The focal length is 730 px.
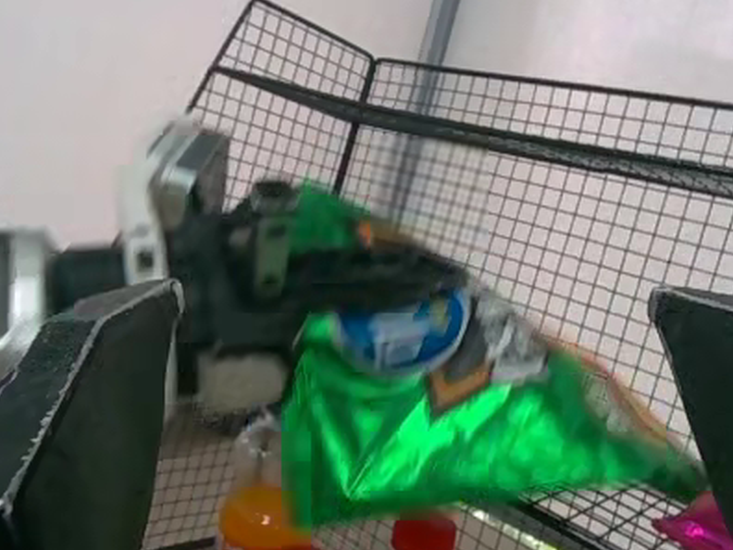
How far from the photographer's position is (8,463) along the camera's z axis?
2.45 inches

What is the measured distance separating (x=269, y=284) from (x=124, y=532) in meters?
0.141

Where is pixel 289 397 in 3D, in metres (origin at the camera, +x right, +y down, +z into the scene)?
(-0.023, 0.036, 0.220)

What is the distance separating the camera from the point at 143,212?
220 mm

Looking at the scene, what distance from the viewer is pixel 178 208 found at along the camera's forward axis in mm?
221

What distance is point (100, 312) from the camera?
82 mm

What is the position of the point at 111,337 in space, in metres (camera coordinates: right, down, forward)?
(-0.028, 0.007, 0.080)

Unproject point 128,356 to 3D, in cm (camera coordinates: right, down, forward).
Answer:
(-2.7, 0.9, 8.4)

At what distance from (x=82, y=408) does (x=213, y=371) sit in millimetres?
150

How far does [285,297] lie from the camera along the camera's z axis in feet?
0.728

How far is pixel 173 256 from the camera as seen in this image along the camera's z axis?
217mm

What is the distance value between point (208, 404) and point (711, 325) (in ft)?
0.545

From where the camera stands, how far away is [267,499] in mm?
408

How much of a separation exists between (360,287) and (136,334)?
0.139 m

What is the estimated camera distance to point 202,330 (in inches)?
8.48

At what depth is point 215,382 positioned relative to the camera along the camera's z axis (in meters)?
0.221

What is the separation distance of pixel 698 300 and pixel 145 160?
0.590 ft
